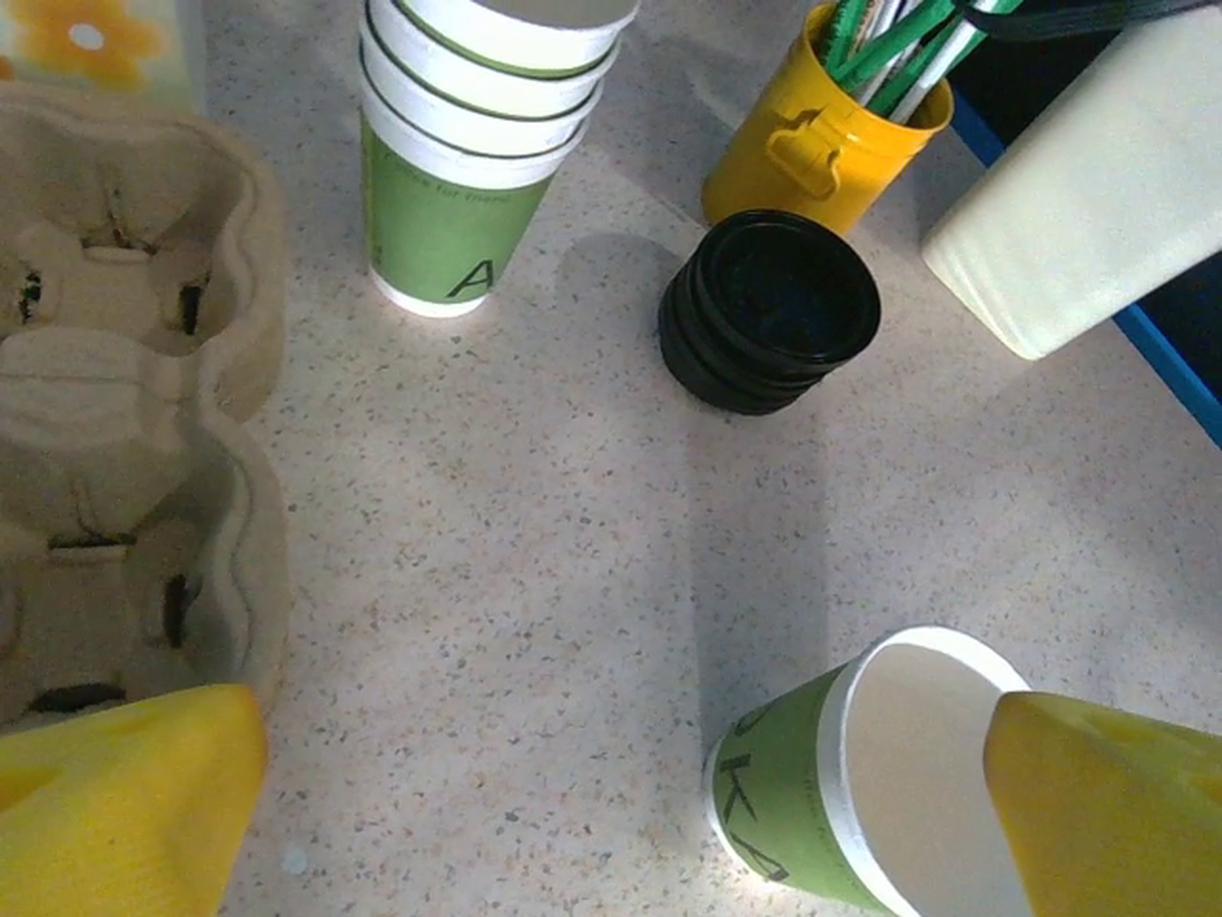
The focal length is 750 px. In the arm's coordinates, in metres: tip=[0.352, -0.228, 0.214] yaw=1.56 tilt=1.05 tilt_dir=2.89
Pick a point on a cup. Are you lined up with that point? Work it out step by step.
Cup: pixel (846, 793)
Spot straight below the gripper: (405, 827)
Offset right in the image: about 0.102 m
Offset up in the image: about 0.006 m
Image right, in the arm's axes = (cos(yaw), sin(yaw)) = (cos(1.56), sin(1.56)) = (0.011, 1.000)
Image up, in the arm's axes = (-sin(yaw), cos(yaw)) = (-1.000, 0.011)
Move = offset right * image right + offset up * image up = 0.102 * (0.011, 1.000) + 0.006 * (-1.000, 0.011) = (-0.005, 0.102) m
Goal = tip + move = (0.352, -0.228) + (-0.005, 0.102) = (0.347, -0.126) m
Distance to move = sqrt((-0.005)^2 + 0.102^2) = 0.102 m
Lined up (within 0.02 m)? 0.102 >= 0.02, so no
